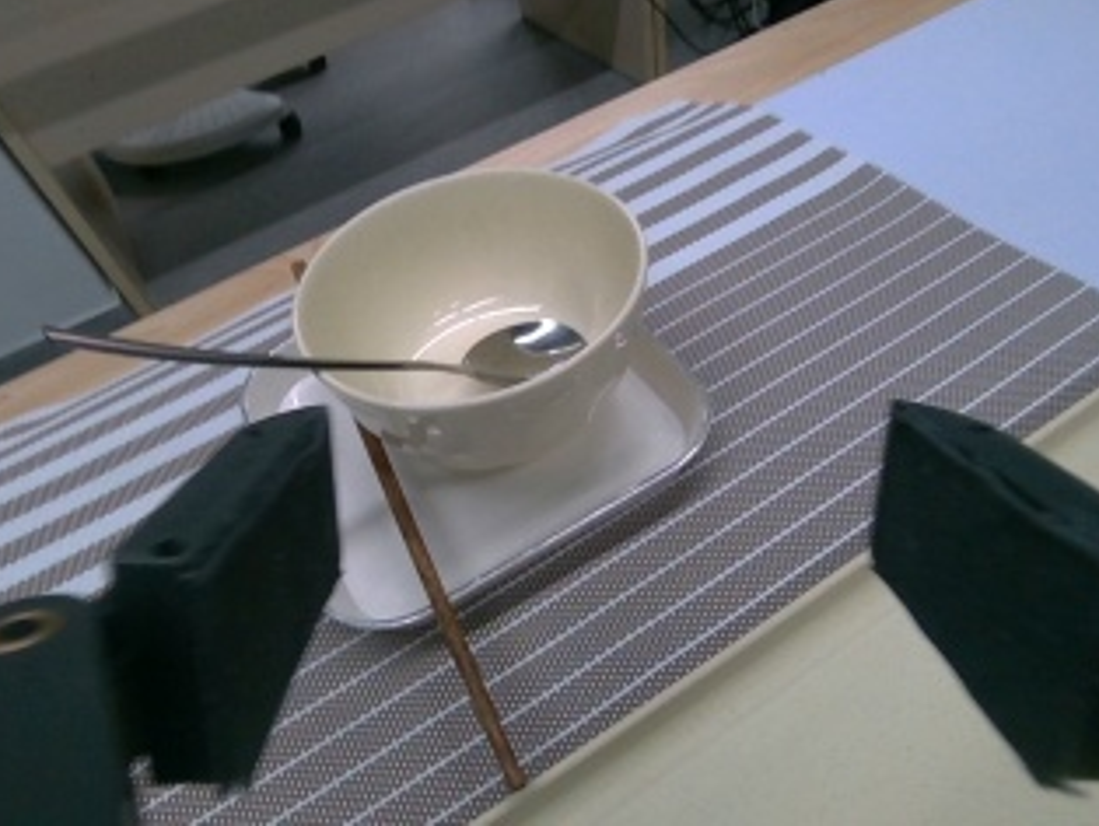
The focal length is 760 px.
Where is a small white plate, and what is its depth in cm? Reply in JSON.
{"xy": [498, 516], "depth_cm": 27.0}
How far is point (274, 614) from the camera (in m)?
0.079
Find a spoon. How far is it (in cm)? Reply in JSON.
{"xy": [530, 344], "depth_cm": 29.8}
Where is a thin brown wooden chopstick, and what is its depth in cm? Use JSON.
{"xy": [484, 708], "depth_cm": 21.0}
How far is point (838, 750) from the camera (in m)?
0.203
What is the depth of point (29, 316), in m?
1.290
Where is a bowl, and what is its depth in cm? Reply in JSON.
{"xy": [488, 250], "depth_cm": 30.5}
